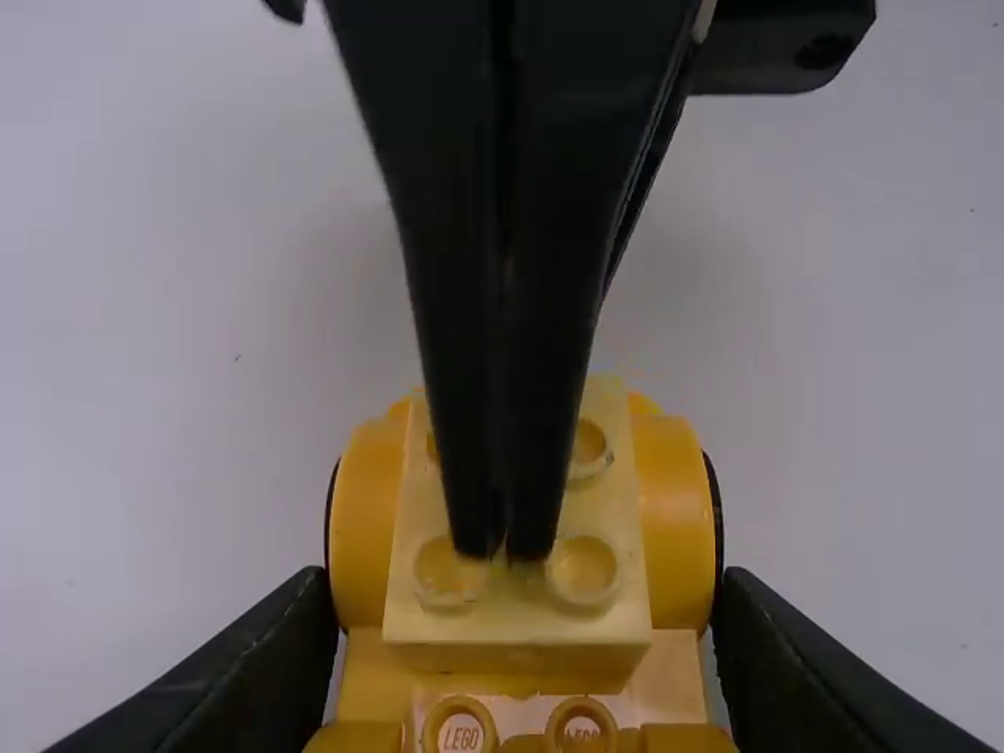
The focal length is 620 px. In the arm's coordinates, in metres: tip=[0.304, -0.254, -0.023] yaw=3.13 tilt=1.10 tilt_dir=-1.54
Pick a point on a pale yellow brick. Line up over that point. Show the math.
Pale yellow brick: at (520, 626)
Going straight down, the gripper lands at: (518, 604)
Offset right in the picture ~ 0.002 m
Offset up in the picture ~ -0.009 m
Picture right, in the arm's axes = (cos(yaw), sin(yaw)) = (cos(3.13), sin(3.13)) = (-1.000, 0.012)
Picture up, in the arm's axes = (-sin(yaw), cos(yaw)) = (-0.012, -1.000)
Move = offset right * picture right + offset up * picture up = 0.002 * (-1.000, 0.012) + (-0.009) * (-0.012, -1.000) = (-0.002, 0.009) m
Goal = tip + move = (0.304, -0.254) + (-0.002, 0.009) = (0.302, -0.245) m
Distance to move = sqrt((-0.002)**2 + 0.009**2) = 0.009 m
Lined up before moving (within 0.02 m)? 0.009 < 0.02, so yes
